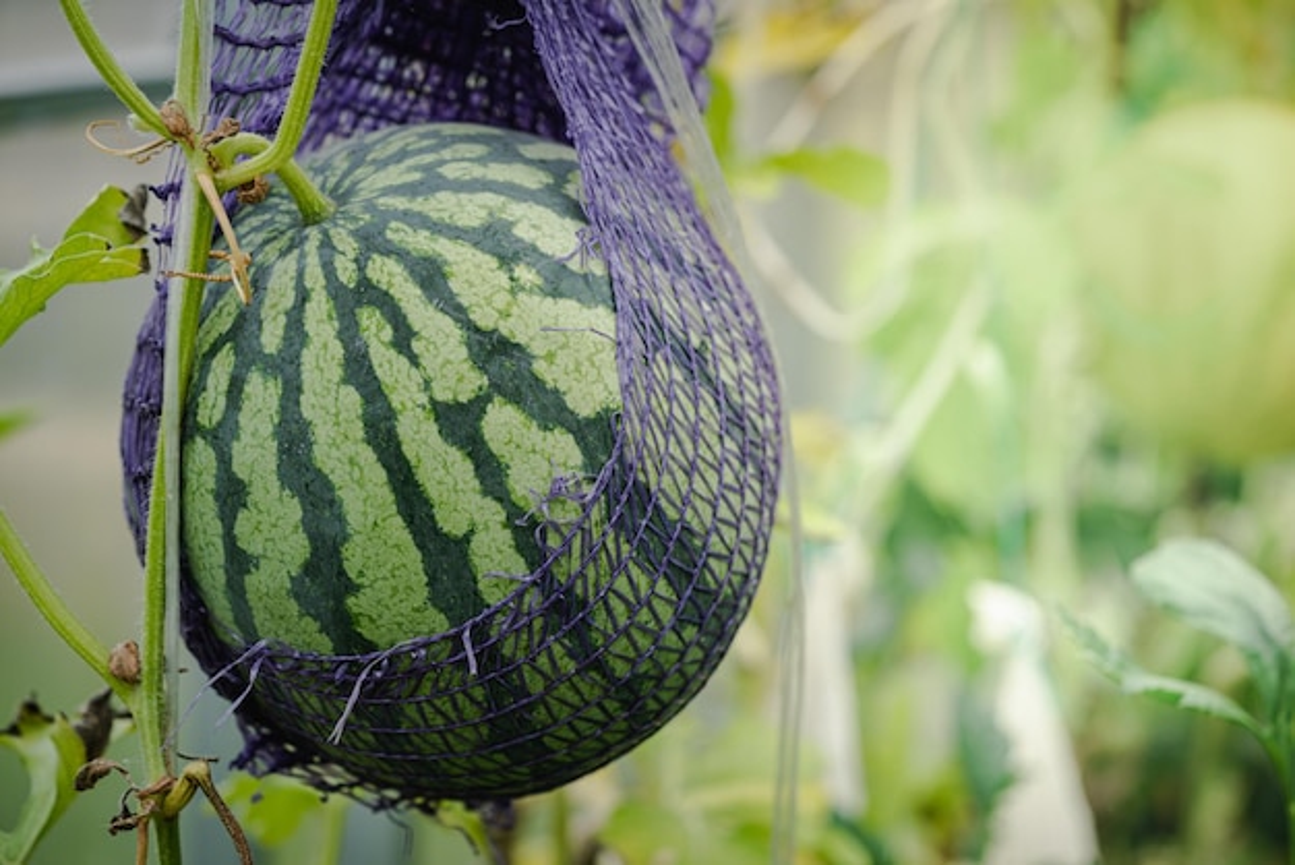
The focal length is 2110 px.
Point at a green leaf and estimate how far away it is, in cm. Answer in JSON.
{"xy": [1157, 683], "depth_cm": 81.0}
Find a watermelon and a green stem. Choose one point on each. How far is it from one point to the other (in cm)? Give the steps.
Watermelon: at (437, 485), depth ≈ 69.1 cm
Green stem: at (286, 172), depth ≈ 72.3 cm
Gap across the image ≈ 11.9 cm
Depth gap = 72.3 - 69.1 = 3.2 cm
Distance = √(gap across the image² + depth gap²) = √(11.9² + 3.2²) = 12.3 cm
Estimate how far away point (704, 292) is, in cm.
77.3
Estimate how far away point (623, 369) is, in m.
0.71
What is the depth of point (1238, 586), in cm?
86.6
